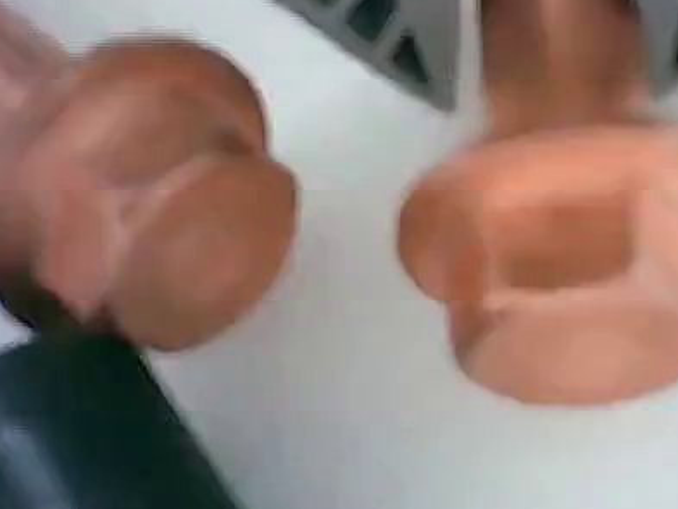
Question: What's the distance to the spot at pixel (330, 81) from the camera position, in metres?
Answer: Around 0.132 metres.

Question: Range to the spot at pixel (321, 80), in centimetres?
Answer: Around 13.1 centimetres.

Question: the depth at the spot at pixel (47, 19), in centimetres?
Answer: Around 12.6 centimetres.

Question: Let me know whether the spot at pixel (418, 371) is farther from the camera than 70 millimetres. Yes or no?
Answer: Yes.

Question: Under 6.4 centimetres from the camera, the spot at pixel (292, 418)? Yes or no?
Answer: No.

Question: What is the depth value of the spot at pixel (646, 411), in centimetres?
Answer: Around 15.8 centimetres.

